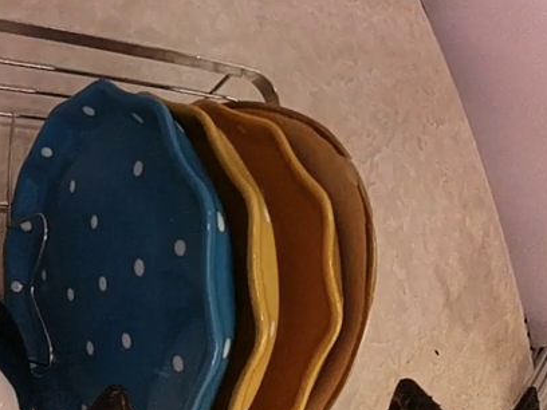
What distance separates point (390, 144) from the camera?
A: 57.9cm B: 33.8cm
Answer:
A
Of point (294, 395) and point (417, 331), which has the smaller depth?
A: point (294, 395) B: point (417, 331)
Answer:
A
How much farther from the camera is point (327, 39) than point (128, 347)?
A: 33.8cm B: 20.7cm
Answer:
A
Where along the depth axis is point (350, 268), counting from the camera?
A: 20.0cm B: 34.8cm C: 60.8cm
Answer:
A
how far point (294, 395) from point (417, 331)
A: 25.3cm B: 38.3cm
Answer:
B
